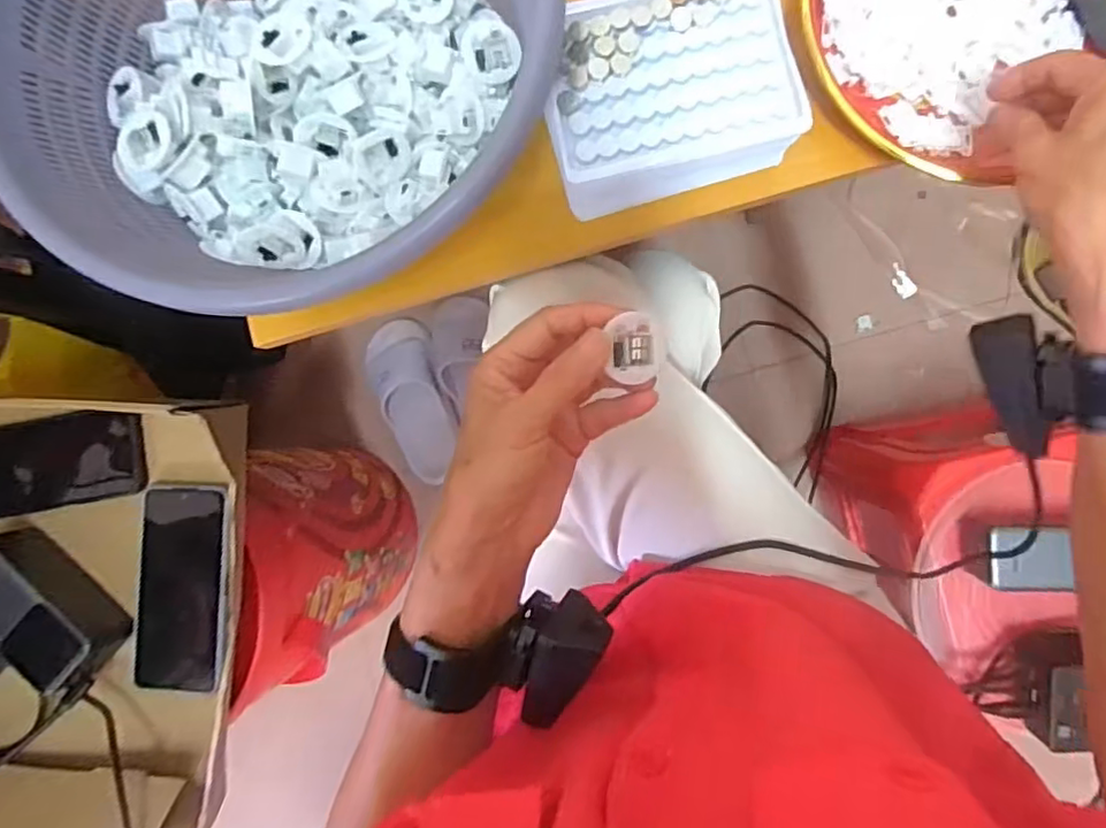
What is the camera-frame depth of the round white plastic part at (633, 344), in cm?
30.6
